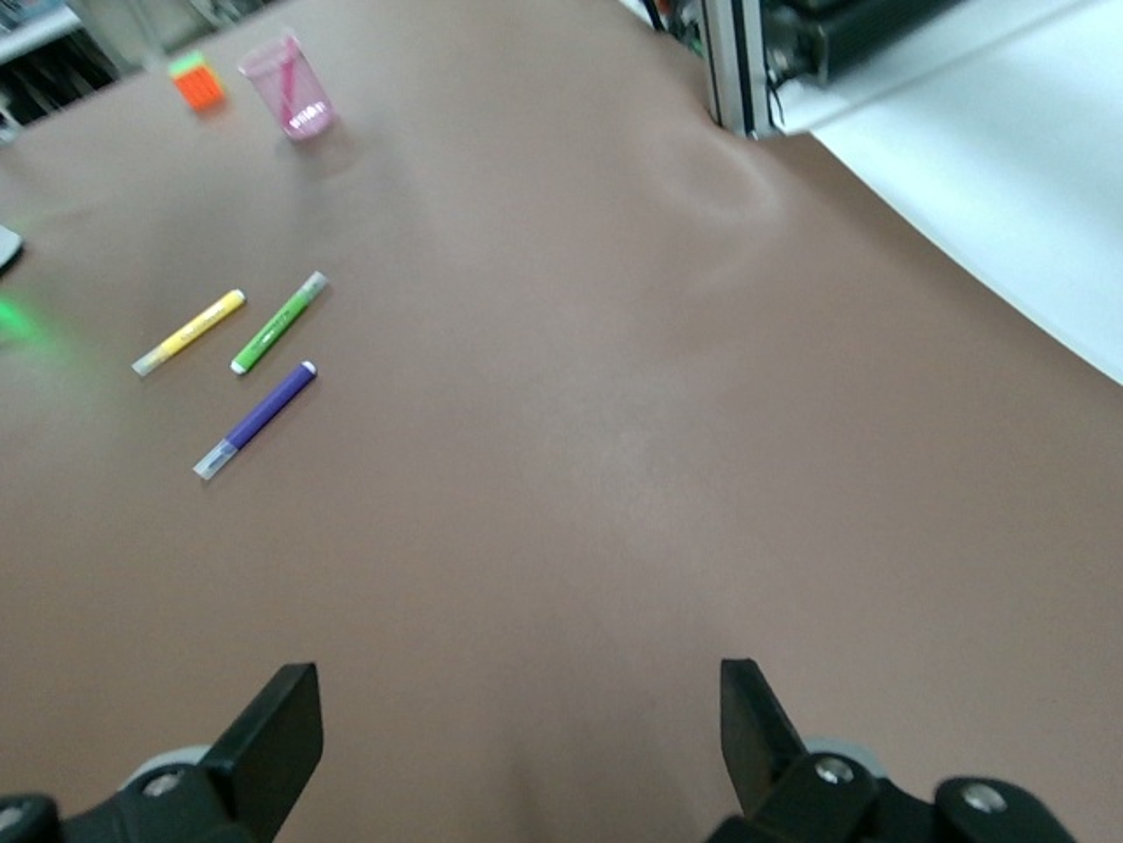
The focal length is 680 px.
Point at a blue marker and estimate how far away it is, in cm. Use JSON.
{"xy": [302, 376], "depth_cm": 60.2}
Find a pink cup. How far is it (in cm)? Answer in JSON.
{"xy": [278, 69], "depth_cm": 89.7}
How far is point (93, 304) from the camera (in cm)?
83.1
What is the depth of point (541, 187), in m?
0.687
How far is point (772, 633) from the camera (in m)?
0.359
